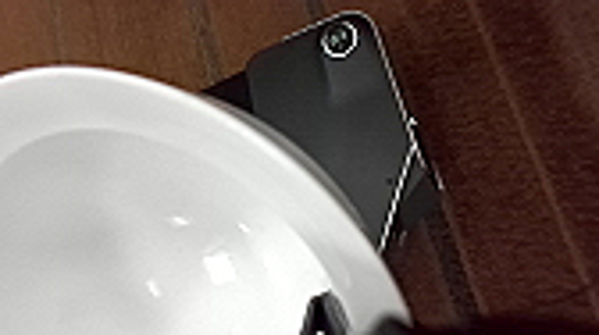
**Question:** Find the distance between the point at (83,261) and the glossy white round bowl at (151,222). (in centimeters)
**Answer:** 3.6 centimeters

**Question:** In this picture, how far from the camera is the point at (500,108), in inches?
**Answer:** 25.8 inches

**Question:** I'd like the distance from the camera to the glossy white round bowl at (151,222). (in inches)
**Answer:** 6.2 inches

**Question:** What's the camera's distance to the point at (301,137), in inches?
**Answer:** 19.3 inches

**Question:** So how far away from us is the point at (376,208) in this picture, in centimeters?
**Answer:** 42.3 centimeters

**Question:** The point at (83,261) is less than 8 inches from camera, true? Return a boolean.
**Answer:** true

